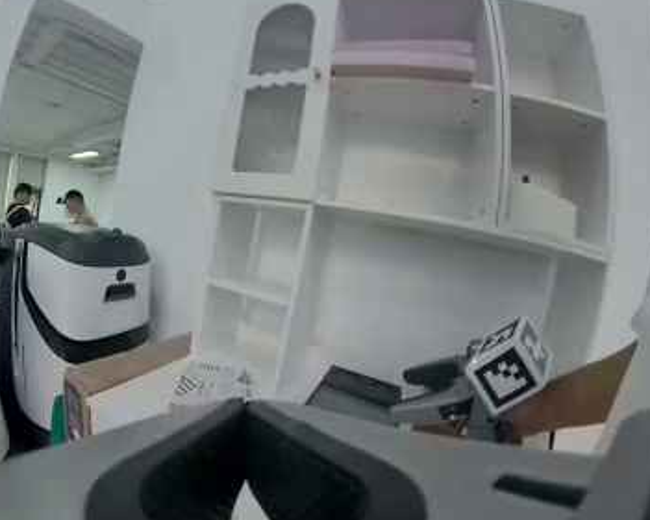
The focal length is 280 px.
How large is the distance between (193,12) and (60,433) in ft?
7.242

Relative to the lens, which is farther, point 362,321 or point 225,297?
point 362,321

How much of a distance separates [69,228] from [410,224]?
1212 mm

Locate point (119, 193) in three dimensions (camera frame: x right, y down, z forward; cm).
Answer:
(-119.7, -41.9, 133.8)

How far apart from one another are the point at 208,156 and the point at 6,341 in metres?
1.259

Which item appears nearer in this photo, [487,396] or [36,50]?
[487,396]

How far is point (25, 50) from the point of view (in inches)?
43.43

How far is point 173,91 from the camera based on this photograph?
1.220 metres

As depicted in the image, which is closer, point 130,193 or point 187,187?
point 187,187

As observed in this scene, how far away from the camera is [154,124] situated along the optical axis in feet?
4.133

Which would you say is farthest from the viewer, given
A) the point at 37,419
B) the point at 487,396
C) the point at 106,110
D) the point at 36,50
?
the point at 106,110

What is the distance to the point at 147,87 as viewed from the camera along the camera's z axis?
130.6cm

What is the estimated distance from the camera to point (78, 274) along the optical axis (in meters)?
0.721

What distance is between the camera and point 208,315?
76.1cm

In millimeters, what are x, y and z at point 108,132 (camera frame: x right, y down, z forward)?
(-3344, -2156, 3364)

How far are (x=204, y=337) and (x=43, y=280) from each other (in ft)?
2.151

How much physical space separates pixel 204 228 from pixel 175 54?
43.81 inches

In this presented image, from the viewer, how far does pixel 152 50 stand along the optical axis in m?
1.314

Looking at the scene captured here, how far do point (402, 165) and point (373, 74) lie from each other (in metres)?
0.309

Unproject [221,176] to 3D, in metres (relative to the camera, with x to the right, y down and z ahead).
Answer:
(-0.275, -0.233, 0.710)

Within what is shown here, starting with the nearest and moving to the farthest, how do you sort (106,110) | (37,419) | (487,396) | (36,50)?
1. (487,396)
2. (37,419)
3. (36,50)
4. (106,110)

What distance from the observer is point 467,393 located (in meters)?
0.319

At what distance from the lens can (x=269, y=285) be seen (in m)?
1.026
